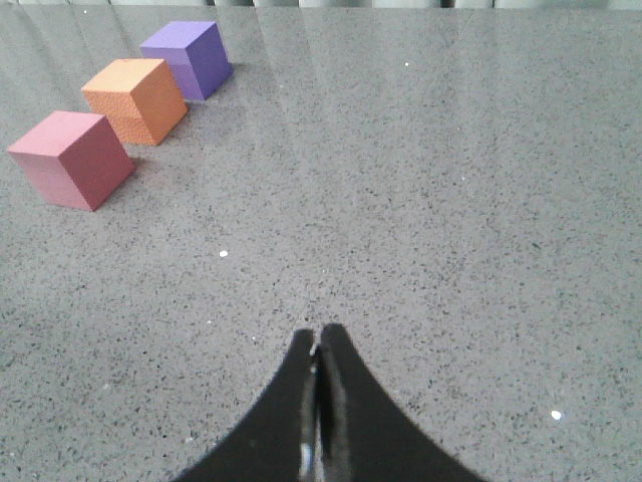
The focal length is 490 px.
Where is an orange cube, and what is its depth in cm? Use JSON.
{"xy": [134, 90], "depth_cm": 44.8}
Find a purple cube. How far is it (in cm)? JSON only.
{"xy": [191, 45], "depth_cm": 49.9}
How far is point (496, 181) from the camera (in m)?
0.366
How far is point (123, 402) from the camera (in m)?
0.289
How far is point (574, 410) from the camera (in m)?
0.243
